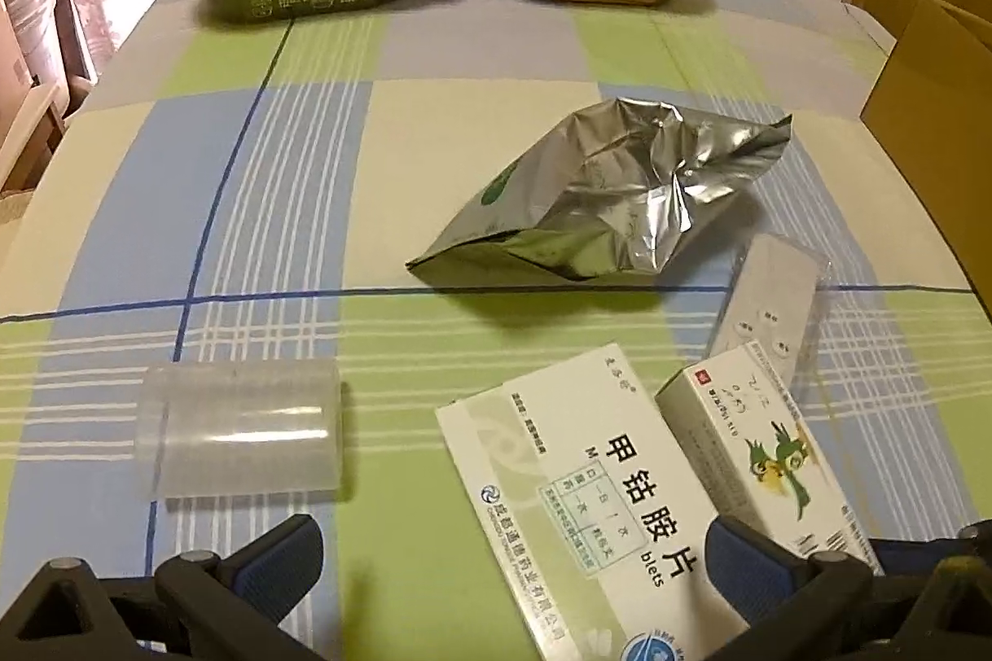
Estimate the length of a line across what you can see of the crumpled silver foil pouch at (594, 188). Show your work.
Physical span ≈ 7.2 cm
Edges: (547, 135), (665, 267)
Span in pixels = √((665 - 547)² + (267 - 135)²) = 177 px
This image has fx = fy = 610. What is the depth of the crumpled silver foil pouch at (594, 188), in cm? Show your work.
Depth = focal length × physical span / span in pixels = 610 × 7.2 / 177 = 24.8 cm
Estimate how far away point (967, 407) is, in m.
0.271
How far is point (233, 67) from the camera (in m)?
0.336
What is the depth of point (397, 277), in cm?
26.3
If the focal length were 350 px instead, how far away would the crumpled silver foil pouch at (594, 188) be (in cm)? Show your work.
Depth = focal length × physical span / span in pixels = 350 × 7.2 / 177 = 14.2 cm
